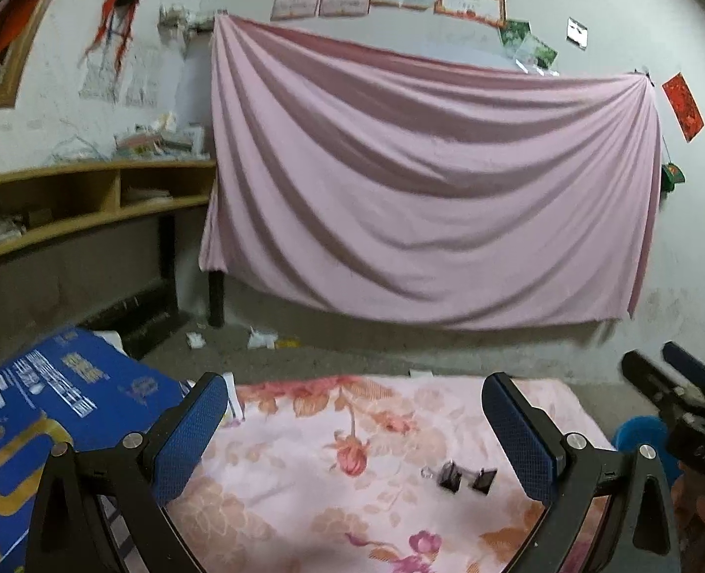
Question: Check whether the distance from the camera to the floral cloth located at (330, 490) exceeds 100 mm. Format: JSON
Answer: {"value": true}

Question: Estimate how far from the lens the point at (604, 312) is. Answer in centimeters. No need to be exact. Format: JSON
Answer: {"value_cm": 90}

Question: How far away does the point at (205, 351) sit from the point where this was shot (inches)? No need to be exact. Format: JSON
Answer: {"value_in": 41}

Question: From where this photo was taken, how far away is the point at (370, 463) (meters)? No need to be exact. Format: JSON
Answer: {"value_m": 0.20}

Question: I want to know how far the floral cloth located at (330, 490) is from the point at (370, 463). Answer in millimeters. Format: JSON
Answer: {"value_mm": 44}

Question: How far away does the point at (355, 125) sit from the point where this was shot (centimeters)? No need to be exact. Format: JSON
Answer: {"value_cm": 89}

